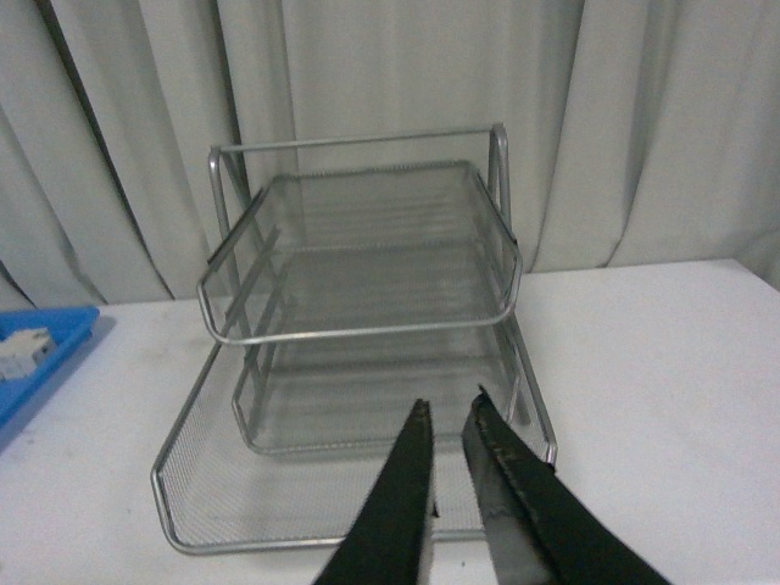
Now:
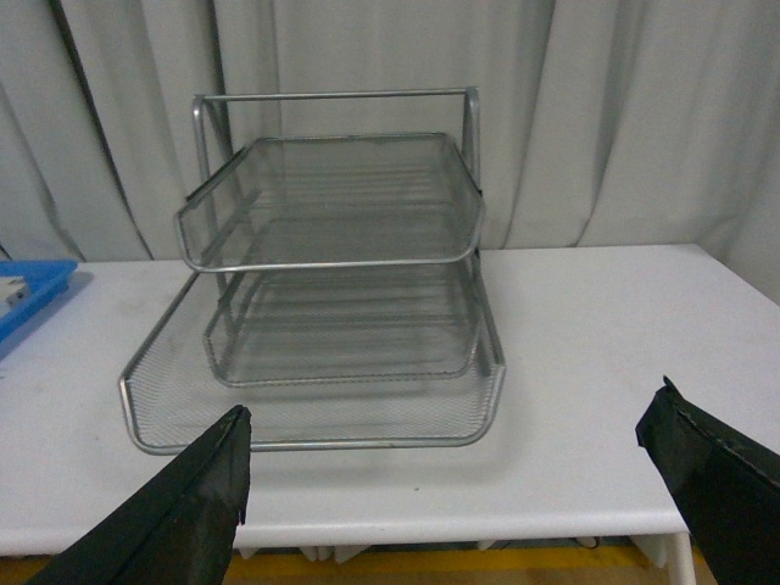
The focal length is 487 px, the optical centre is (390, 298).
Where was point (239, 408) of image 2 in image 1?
on the gripper
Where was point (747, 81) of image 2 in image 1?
out of view
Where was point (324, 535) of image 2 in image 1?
out of view
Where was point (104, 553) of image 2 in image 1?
on the gripper
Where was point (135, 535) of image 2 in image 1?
on the gripper
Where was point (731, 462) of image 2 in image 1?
on the gripper
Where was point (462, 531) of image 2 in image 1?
out of view
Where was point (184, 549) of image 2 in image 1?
on the gripper
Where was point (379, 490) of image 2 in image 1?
hidden
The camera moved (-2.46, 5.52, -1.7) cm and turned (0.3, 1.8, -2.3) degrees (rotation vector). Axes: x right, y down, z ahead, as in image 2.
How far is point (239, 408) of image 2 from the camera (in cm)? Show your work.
Same point in image 1: it moves with the camera, so can't triangulate
Depth ≈ 9.7 cm
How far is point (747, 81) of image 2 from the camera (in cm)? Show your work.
Same point in image 1: out of view, so can't triangulate
Depth ≈ 60.9 cm
